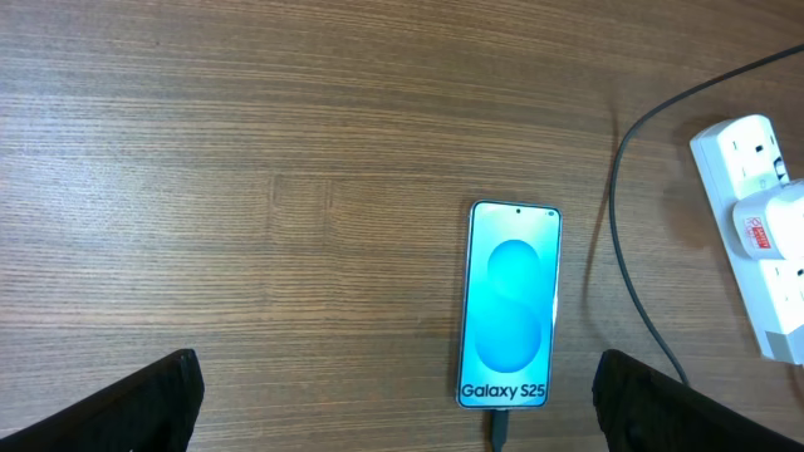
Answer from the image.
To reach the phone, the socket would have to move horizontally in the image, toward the left.
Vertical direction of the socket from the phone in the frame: up
